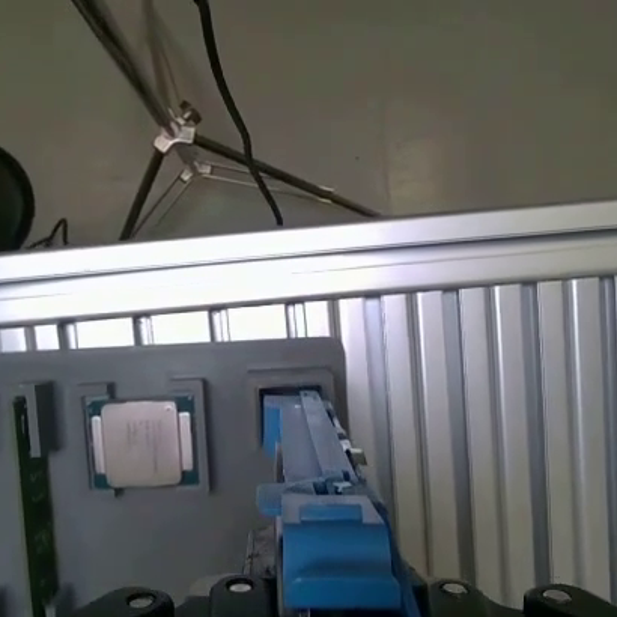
Q1. Width across the small square white-topped chip, please. Use centimetres. No need to be exact.
A1. approx. 4 centimeters

